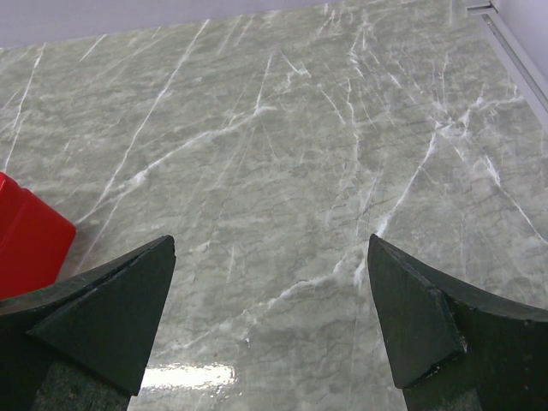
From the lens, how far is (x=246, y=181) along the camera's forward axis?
29.7 centimetres

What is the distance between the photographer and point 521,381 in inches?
2.22

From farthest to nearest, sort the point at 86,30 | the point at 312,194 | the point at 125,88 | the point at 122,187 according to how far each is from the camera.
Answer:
the point at 86,30 → the point at 125,88 → the point at 122,187 → the point at 312,194

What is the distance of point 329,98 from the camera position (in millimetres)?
344

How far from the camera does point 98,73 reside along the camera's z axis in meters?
0.42

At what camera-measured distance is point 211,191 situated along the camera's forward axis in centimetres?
29.6

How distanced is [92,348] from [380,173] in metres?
0.25

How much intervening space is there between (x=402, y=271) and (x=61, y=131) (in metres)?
0.40

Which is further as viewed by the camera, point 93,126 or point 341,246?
point 93,126

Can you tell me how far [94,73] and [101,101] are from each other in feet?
0.21

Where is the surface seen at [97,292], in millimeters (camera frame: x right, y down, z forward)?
(-49, 24, 89)

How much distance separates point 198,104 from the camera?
364 mm

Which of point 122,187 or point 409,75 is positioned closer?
point 122,187

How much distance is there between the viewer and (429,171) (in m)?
0.28

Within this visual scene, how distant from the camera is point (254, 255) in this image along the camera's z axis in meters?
0.26

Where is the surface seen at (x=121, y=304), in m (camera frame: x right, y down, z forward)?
(-0.049, 0.031, 0.102)

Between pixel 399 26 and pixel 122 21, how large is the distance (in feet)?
1.21

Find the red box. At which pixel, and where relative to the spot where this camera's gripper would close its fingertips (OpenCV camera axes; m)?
(26, 232), offset (-0.178, 0.002, 0.091)
